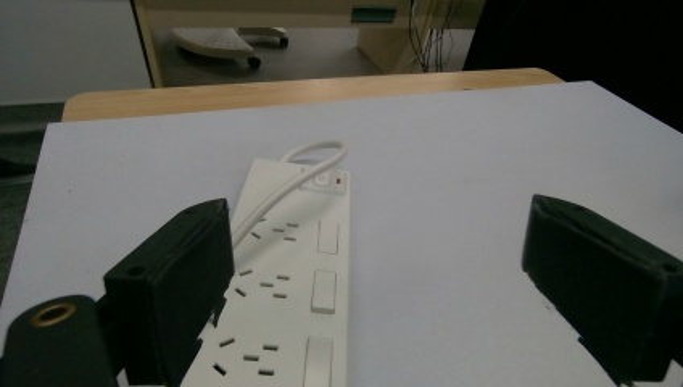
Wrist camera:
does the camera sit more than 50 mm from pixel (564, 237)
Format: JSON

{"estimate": true}

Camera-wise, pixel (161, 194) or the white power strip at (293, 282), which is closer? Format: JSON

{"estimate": "white power strip at (293, 282)"}

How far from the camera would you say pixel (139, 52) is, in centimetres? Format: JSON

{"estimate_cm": 127.7}

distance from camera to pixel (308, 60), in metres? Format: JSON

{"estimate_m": 2.022}

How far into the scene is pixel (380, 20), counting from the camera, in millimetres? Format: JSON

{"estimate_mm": 1529}

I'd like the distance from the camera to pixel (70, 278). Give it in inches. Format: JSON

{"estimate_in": 8.9}

